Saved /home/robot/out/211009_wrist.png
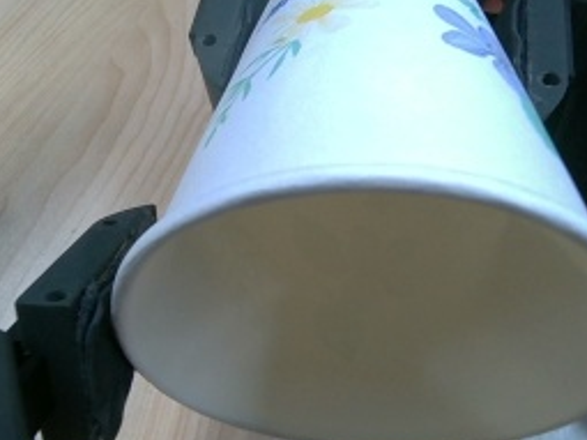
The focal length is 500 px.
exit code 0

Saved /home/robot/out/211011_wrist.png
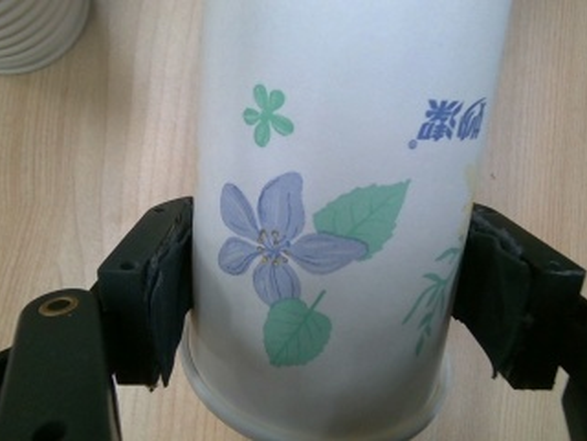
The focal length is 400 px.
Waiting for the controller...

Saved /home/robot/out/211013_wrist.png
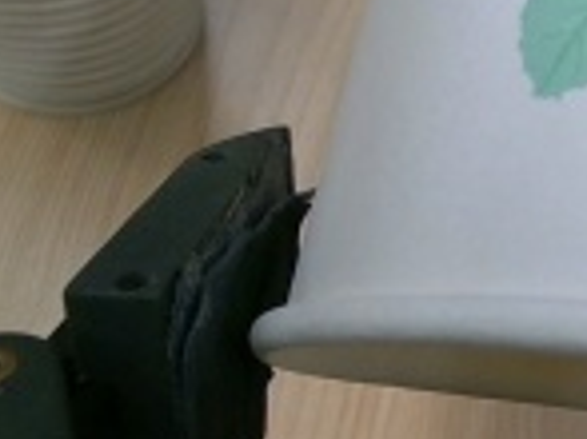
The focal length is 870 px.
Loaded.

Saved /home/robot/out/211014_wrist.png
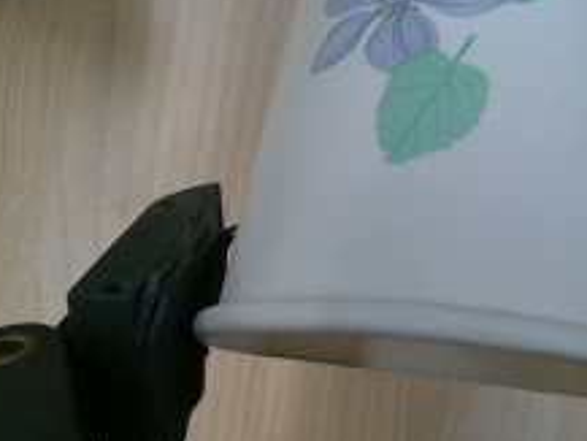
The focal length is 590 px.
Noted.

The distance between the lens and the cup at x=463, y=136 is 0.051 meters.
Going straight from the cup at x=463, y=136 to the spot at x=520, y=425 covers 0.173 meters.
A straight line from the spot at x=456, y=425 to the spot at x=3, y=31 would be 0.196 meters long.
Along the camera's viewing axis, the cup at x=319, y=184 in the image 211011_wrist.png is 0.057 meters out.
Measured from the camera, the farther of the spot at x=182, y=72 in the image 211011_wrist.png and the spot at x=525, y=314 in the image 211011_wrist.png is the spot at x=182, y=72 in the image 211011_wrist.png.
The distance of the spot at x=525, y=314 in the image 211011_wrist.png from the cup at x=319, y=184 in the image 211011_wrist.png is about 0.041 meters.
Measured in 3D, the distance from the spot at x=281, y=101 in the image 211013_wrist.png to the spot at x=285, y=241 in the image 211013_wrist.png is 0.180 meters.
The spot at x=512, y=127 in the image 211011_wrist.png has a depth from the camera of 0.197 meters.
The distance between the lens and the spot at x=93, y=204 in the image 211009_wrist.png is 0.243 meters.
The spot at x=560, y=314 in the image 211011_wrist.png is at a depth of 0.067 meters.
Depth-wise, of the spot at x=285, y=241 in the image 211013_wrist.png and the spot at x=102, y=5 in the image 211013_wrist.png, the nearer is the spot at x=285, y=241 in the image 211013_wrist.png.
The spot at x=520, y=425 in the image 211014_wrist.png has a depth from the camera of 0.193 meters.
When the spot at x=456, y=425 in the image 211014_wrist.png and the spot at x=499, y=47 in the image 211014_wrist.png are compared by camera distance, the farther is the spot at x=456, y=425 in the image 211014_wrist.png.
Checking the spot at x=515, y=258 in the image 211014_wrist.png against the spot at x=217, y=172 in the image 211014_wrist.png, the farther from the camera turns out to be the spot at x=217, y=172 in the image 211014_wrist.png.
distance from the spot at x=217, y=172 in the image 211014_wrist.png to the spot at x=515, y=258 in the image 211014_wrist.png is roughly 0.156 meters
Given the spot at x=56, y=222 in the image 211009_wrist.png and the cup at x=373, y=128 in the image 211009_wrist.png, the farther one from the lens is the spot at x=56, y=222 in the image 211009_wrist.png.
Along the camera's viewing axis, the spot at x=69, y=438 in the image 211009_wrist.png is 0.073 meters out.
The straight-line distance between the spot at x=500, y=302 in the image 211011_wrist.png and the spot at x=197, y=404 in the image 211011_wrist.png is 0.144 meters.
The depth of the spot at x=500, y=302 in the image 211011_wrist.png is 0.074 meters.
